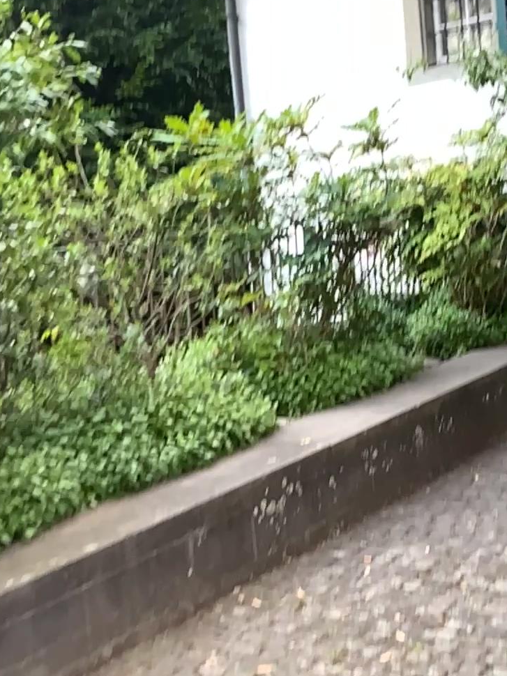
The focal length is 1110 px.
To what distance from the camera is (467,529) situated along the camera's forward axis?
4.87 metres

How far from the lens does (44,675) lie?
3.53m

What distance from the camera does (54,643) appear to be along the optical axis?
11.7ft

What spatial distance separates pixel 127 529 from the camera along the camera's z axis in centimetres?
398

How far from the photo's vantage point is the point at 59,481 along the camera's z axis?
4161mm

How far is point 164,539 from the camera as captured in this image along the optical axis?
4081 millimetres

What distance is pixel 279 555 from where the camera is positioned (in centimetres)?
472

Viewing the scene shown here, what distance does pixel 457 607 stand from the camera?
4.02 meters

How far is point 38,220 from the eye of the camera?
4136 millimetres
